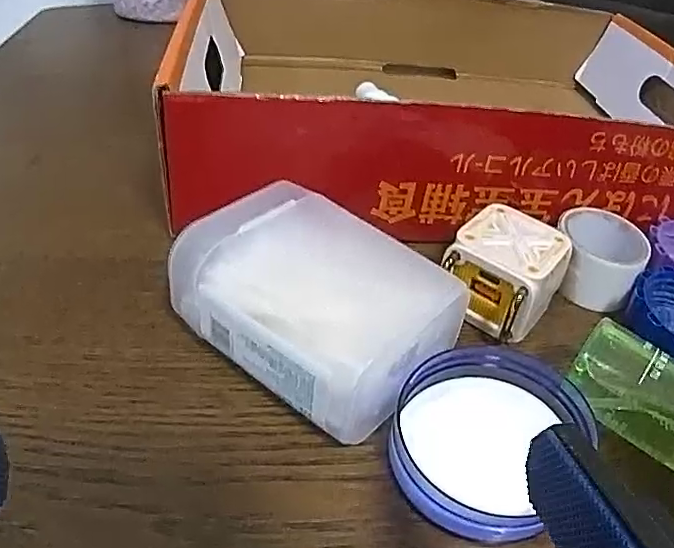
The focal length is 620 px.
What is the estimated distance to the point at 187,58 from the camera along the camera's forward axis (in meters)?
0.261

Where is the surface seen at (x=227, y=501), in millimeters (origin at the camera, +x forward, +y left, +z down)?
(168, 30, 66)

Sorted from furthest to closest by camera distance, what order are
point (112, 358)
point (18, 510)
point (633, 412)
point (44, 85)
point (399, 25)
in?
point (399, 25) → point (44, 85) → point (112, 358) → point (633, 412) → point (18, 510)

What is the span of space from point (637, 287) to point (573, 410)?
2.90 inches

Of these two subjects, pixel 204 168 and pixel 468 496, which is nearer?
pixel 468 496

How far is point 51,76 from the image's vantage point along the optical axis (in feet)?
1.324

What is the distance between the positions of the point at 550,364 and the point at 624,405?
4.1 centimetres

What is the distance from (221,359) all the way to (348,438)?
5.8 cm

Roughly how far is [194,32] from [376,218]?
13.4 cm

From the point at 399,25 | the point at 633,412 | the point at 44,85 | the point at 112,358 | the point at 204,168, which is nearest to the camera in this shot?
the point at 633,412

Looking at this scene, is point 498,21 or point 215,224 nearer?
point 215,224

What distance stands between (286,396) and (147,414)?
0.046 metres

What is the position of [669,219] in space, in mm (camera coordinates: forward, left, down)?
(281, -170, -25)

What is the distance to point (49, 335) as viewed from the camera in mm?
209

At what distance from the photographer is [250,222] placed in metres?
0.205

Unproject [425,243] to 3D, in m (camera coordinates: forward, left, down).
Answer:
(0.275, -0.040, -0.013)

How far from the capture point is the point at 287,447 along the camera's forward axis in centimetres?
18.5

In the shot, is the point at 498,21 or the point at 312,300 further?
the point at 498,21

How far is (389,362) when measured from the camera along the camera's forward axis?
0.177 metres

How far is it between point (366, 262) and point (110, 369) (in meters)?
0.095

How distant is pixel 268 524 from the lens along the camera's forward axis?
0.538 ft

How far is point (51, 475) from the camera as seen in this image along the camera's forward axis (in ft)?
0.541

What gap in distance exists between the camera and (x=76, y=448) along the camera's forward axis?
0.174 meters
